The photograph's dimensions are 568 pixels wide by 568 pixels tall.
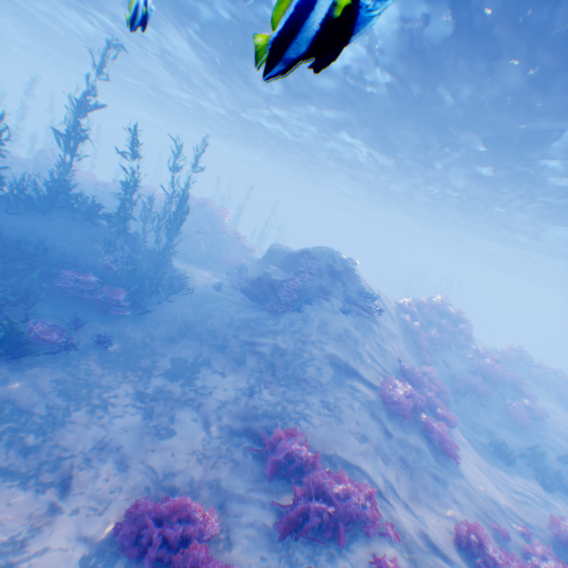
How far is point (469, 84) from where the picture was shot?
36.8 ft

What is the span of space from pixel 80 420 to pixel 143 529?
3447 millimetres

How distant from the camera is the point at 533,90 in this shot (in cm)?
1023

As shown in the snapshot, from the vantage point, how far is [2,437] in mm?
6141

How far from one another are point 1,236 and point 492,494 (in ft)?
57.9

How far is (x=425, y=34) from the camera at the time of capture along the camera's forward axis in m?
9.75

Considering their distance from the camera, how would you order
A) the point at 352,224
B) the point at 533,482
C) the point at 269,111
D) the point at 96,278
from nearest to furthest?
the point at 96,278 < the point at 533,482 < the point at 269,111 < the point at 352,224

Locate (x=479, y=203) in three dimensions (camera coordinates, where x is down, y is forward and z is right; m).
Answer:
(-6.62, 23.42, 16.14)

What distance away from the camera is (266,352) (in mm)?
10531

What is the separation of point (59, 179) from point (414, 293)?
154ft

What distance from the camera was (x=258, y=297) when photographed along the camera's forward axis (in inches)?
561

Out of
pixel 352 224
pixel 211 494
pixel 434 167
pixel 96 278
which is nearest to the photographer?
pixel 211 494

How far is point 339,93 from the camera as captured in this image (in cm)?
1566

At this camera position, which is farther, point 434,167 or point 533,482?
point 434,167

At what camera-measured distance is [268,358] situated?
406 inches

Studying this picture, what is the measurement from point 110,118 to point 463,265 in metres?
90.0

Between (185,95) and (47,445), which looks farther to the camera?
(185,95)

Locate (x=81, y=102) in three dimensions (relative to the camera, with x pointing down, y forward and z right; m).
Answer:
(-6.67, 10.43, -7.45)

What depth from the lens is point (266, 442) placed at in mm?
7273

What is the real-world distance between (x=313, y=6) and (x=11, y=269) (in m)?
12.1

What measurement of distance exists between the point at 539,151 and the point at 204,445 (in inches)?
735

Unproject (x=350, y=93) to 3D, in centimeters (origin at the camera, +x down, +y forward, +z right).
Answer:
(-1021, 1523, 355)

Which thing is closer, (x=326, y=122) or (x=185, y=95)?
(x=326, y=122)
